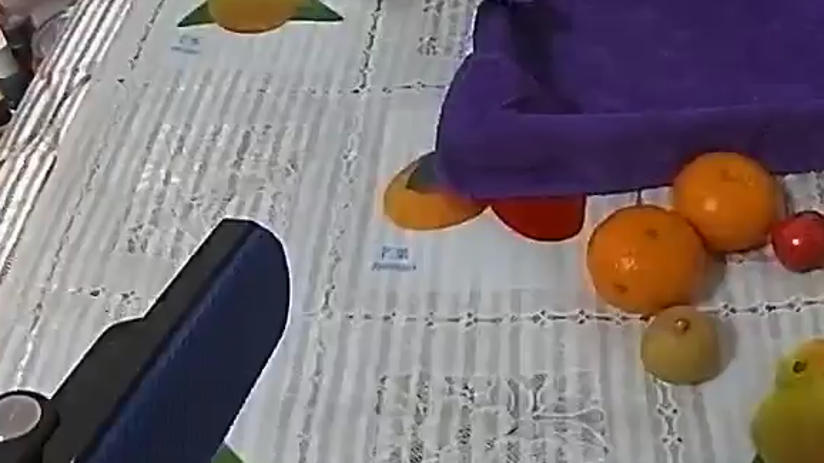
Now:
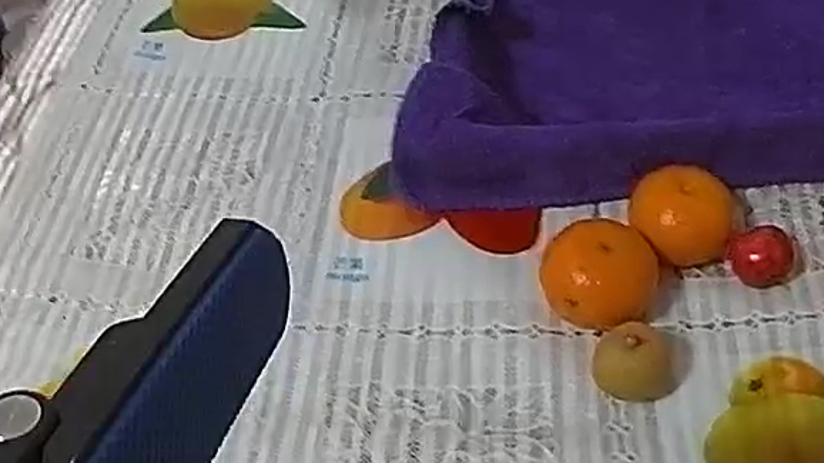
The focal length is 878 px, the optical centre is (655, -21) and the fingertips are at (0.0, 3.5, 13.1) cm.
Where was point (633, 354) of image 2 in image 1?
[681, 337]
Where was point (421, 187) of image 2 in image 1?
[465, 177]
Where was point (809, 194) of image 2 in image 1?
out of view
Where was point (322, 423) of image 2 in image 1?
[373, 412]
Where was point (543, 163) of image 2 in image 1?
[586, 151]
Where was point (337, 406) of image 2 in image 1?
[386, 395]
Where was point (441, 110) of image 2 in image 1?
[485, 101]
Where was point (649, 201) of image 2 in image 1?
[692, 188]
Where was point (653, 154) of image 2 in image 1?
[695, 142]
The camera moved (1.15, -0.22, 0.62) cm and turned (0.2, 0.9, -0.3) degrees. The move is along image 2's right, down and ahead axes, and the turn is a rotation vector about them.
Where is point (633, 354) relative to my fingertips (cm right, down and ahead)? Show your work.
Same point in image 1: (681, 337)
Lens distortion: too large to triangulate
Depth by eye ≈ 27.0 cm
Right of the camera ≈ -0.7 cm
Down from the camera ≈ 12.3 cm
Offset = (right, down, depth) − fingertips = (-0.7, 12.3, 27.0) − (0.0, 3.5, 13.1) = (-0.7, 8.8, 13.9) cm
Between the fingers? no
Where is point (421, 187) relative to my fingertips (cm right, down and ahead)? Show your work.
Same point in image 1: (465, 177)
Lens distortion: too large to triangulate
Depth by eye ≈ 32.9 cm
Right of the camera ≈ -9.2 cm
Down from the camera ≈ 8.2 cm
Offset = (right, down, depth) − fingertips = (-9.2, 8.2, 32.9) − (0.0, 3.5, 13.1) = (-9.2, 4.7, 19.8) cm
Between the fingers? no
